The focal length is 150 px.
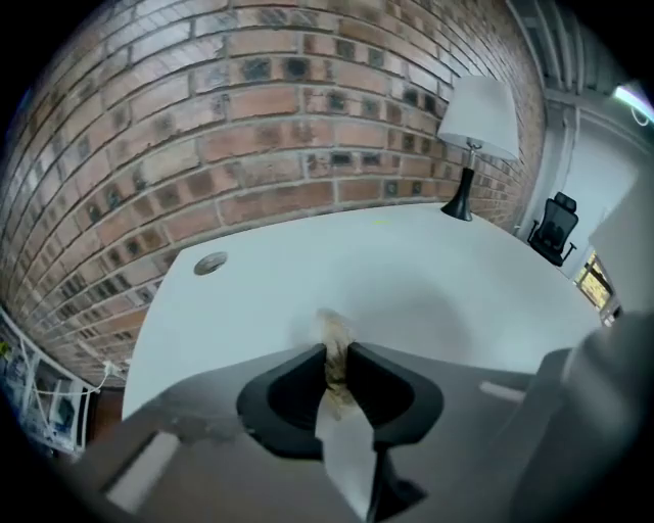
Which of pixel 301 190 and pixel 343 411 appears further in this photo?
pixel 301 190

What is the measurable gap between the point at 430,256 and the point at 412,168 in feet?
0.962

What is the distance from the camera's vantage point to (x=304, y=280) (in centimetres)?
17.6

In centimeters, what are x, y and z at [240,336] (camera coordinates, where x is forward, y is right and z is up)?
(12.1, -8.2, -6.2)

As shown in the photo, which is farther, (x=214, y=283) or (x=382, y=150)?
(x=382, y=150)

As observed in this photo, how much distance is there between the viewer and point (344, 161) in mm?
283

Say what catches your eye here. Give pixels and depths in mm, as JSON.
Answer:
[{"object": "crumpled tissue", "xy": [332, 331], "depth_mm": 109}, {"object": "white table", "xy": [429, 275], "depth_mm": 178}]

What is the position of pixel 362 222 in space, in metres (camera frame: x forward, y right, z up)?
(0.299, 0.061, 0.092)

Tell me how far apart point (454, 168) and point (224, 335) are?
712 mm

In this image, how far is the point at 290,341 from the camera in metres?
0.120

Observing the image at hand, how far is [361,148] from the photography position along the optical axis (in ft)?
0.903

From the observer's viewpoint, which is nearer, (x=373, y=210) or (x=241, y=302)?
(x=241, y=302)

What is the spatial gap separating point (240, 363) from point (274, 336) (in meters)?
0.037

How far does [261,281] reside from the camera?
17.5 cm

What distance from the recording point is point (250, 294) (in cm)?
15.9

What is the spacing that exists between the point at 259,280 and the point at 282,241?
90 mm

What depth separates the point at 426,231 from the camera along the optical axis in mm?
274

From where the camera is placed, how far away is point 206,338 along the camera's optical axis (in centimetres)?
11.5
